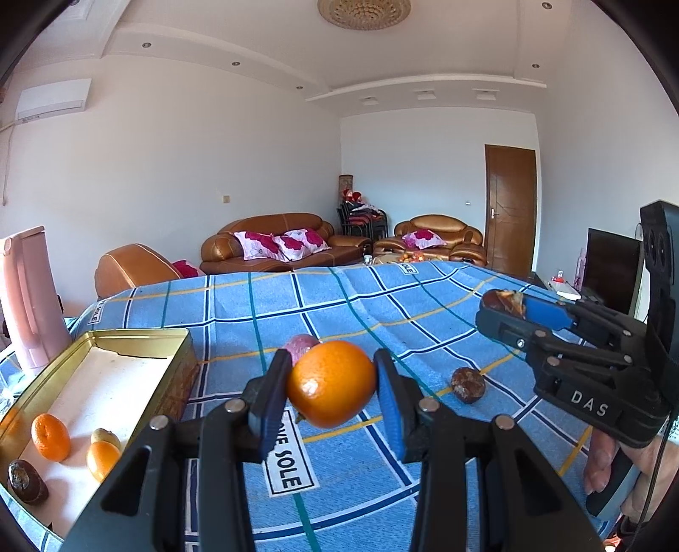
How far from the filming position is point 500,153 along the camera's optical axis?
3030mm

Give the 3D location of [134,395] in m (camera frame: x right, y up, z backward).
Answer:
(-0.221, -0.118, -0.210)

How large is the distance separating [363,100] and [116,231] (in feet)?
12.857

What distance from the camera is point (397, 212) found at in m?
4.124

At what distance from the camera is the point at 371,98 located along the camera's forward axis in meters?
3.269

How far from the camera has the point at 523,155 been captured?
2.831 meters

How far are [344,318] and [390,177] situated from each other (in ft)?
13.882

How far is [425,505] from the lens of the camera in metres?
0.041

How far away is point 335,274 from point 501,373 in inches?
12.75

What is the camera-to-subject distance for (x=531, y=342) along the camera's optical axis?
0.347ft

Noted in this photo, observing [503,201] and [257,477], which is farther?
[503,201]

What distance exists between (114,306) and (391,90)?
13.697 ft

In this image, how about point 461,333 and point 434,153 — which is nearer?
point 461,333

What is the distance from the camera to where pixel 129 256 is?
1058mm

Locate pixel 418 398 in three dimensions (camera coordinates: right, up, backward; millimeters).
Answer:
(30, -38, -82)

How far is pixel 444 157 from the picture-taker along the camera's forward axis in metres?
3.501

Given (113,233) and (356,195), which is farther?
(356,195)
